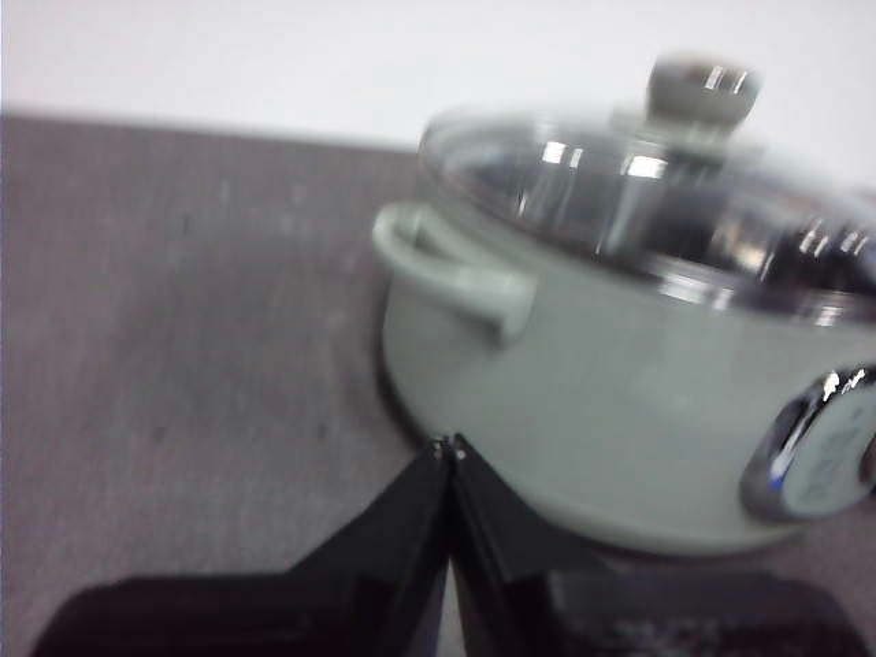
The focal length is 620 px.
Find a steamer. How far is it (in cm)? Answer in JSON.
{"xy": [616, 397], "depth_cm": 21.5}
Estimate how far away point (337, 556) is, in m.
0.083
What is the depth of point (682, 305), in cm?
19.4
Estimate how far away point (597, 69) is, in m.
0.818
